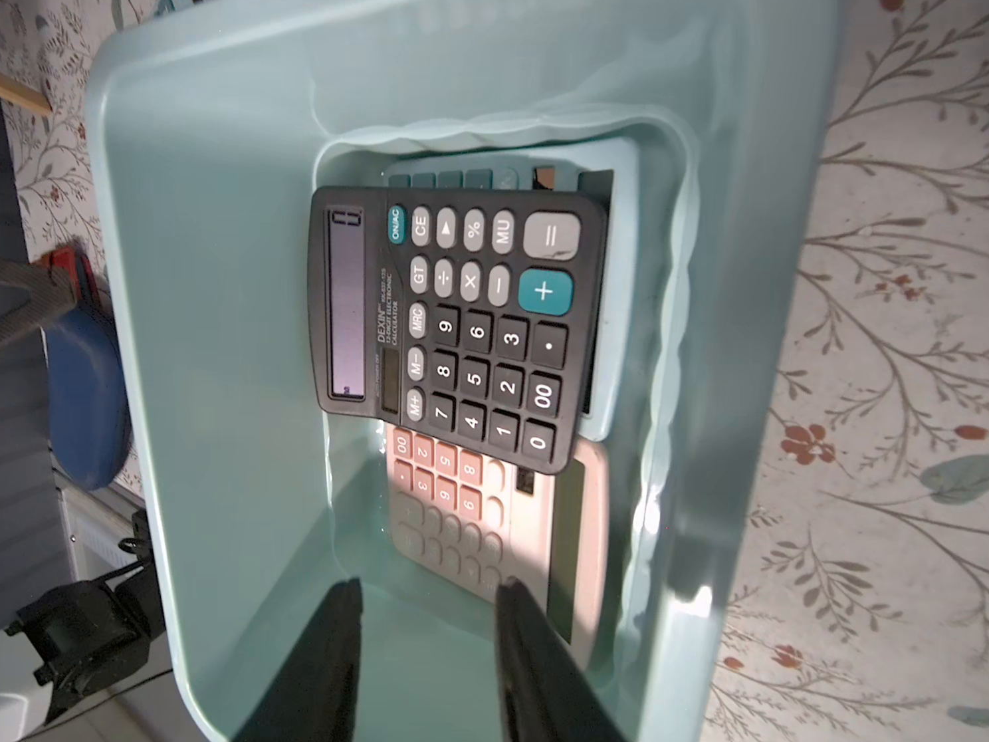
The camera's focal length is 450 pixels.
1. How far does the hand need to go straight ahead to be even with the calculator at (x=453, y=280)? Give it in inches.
Close to 5.5 in.
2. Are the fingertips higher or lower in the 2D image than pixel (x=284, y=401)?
In the 2D image, the fingertips appear lower than pixel (x=284, y=401).
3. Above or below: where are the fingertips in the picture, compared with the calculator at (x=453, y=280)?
In the picture, the fingertips are below the calculator at (x=453, y=280).
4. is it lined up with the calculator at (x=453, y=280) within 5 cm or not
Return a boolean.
true
